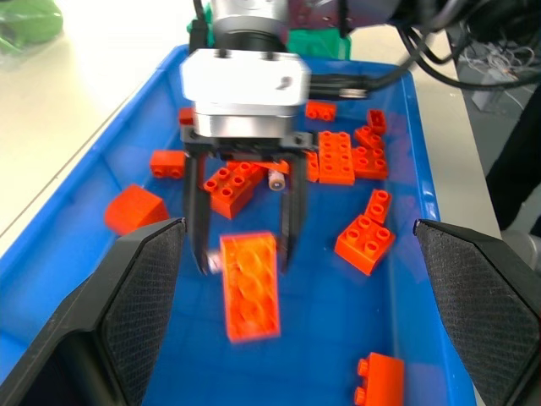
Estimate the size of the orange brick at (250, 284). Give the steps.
Physical size ~ 6.0 cm
Edges: (247, 234), (254, 339)
Size in the image = sqrt((254 - 247)**2 + (339 - 234)**2) = 105 px
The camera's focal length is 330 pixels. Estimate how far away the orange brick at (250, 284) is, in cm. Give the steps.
Depth = focal length * physical size / size in the image = 330 * 6.0 / 105 = 18.9 cm
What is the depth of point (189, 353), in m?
0.193
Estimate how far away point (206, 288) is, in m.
0.218
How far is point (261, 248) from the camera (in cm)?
19.4
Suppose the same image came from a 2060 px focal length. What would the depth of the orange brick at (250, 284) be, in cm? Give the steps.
Depth = focal length * physical size / size in the image = 2060 * 6.0 / 105 = 117.7 cm
